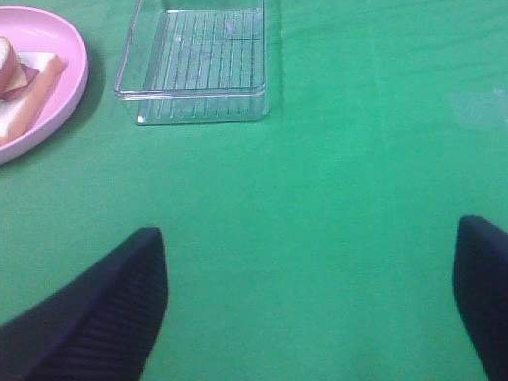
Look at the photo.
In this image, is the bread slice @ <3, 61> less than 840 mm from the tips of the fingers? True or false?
True

